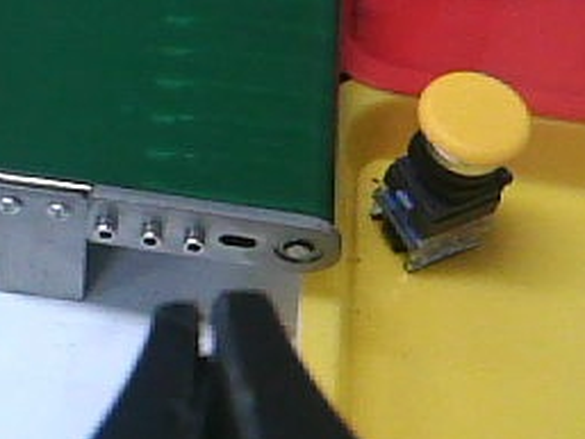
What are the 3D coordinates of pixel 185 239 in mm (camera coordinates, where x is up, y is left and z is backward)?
(-7, 34, -359)

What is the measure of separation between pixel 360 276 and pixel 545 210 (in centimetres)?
8.3

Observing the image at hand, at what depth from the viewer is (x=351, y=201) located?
0.438m

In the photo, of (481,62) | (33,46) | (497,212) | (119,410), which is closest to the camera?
(119,410)

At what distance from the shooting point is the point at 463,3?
51.1 cm

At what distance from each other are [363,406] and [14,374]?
0.393ft

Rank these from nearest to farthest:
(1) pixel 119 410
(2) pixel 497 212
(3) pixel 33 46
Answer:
(1) pixel 119 410, (3) pixel 33 46, (2) pixel 497 212

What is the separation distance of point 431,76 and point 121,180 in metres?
0.151

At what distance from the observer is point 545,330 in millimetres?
428

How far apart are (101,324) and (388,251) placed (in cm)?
11.2

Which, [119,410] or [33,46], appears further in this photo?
[33,46]

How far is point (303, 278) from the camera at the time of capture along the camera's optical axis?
0.397 meters

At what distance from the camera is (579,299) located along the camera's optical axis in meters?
0.437

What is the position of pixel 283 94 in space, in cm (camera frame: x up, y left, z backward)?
(4.2, 0.3, -38.0)

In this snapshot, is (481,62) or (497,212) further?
(481,62)

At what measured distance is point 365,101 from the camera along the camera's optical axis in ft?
1.437

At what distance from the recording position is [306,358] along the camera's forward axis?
38.0cm

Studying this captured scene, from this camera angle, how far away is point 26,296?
15.79 inches

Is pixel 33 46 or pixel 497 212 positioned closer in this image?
pixel 33 46

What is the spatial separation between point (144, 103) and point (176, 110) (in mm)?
11

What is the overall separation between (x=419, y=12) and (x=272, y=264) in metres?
0.186

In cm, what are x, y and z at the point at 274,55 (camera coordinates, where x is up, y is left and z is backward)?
(5.7, 0.6, -38.8)

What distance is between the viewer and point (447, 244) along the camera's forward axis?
0.423m
